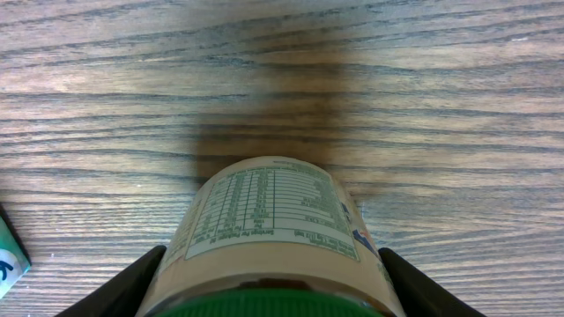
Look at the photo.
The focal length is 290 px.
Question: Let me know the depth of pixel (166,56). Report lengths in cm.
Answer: I'd estimate 9.5 cm.

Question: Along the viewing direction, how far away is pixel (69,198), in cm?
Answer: It's about 12.0 cm away.

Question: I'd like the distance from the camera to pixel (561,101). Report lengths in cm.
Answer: 9.5 cm.

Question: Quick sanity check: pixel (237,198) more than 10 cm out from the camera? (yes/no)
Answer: no

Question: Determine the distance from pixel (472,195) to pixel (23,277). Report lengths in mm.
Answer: I'd say 209 mm.

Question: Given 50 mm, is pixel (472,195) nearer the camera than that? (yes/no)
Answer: no

